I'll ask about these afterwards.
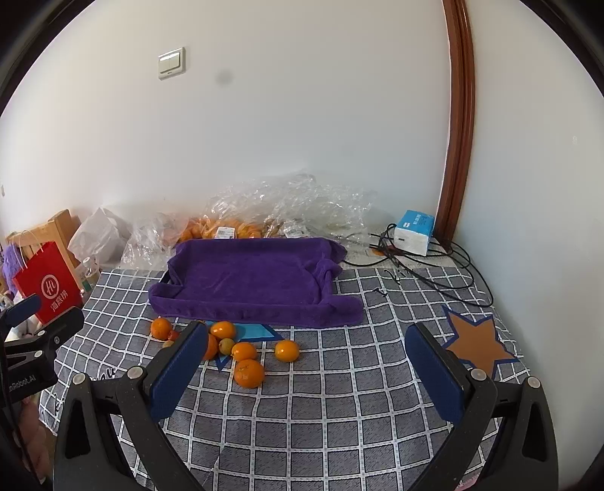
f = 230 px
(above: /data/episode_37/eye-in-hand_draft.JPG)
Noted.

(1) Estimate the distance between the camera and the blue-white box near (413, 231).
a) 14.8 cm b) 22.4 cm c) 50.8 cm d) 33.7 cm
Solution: c
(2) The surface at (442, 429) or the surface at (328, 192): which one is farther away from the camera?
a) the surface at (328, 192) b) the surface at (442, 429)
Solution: a
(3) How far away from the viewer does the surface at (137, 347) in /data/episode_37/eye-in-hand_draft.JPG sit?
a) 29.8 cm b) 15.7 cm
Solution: a
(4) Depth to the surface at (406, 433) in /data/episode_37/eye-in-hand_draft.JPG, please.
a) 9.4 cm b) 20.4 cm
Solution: b
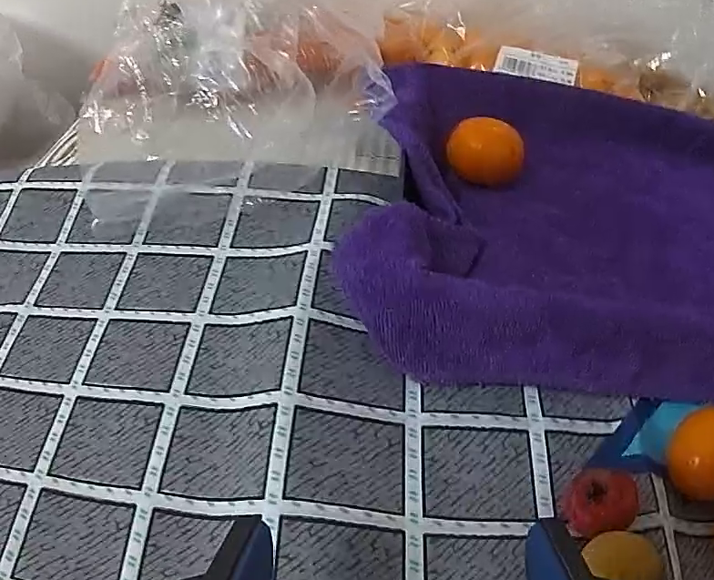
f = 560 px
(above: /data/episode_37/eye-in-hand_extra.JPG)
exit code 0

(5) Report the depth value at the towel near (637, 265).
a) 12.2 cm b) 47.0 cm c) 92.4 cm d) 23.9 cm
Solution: d
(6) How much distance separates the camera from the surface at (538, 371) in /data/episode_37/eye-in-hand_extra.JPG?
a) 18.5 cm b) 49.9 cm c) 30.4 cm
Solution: a
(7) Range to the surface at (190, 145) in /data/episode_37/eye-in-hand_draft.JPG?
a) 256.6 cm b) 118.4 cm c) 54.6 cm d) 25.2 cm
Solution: c
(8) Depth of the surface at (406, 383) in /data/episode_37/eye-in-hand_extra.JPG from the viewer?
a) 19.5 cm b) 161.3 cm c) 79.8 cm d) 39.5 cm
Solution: a
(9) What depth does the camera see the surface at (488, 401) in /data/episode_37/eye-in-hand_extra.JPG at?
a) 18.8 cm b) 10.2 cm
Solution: a
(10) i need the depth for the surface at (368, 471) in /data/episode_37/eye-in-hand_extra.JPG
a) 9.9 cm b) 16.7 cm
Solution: b
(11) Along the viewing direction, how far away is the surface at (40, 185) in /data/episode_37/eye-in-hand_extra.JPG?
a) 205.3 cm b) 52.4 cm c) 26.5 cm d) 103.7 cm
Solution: c
